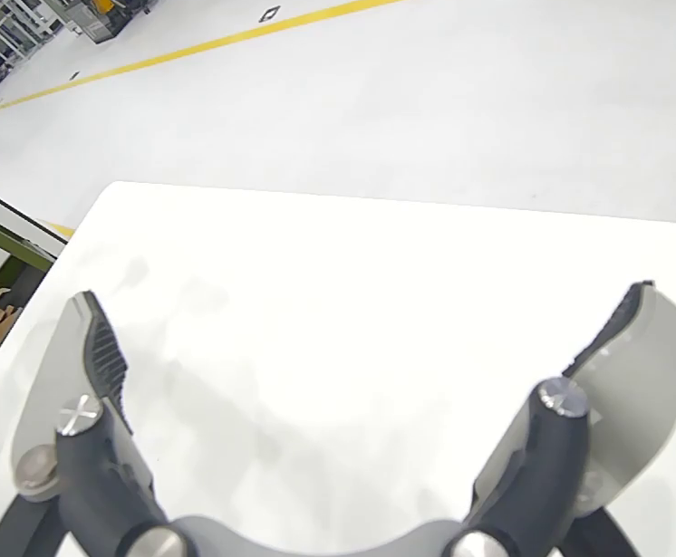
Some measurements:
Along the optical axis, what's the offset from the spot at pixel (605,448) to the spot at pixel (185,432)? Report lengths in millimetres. 326 mm
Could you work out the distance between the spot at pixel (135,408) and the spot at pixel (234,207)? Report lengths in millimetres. 250 mm
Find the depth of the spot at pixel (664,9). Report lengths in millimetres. 1113 mm
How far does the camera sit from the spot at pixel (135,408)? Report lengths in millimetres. 446 mm
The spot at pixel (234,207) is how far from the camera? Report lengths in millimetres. 526 mm
